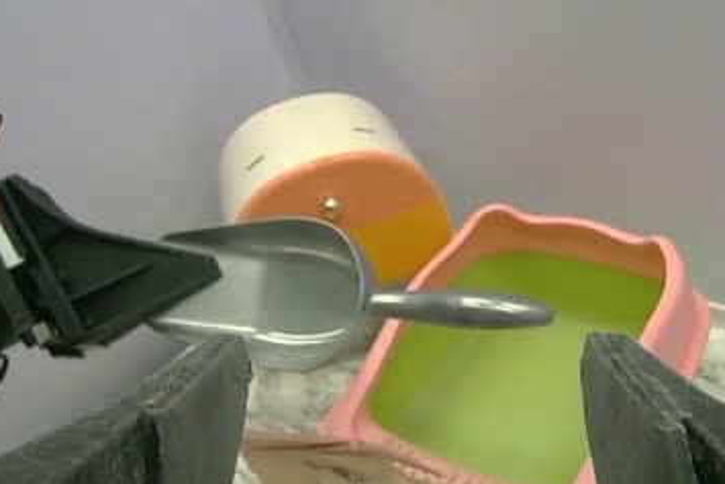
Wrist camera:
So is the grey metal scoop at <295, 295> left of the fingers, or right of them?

Left

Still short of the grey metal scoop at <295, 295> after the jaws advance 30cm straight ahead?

No

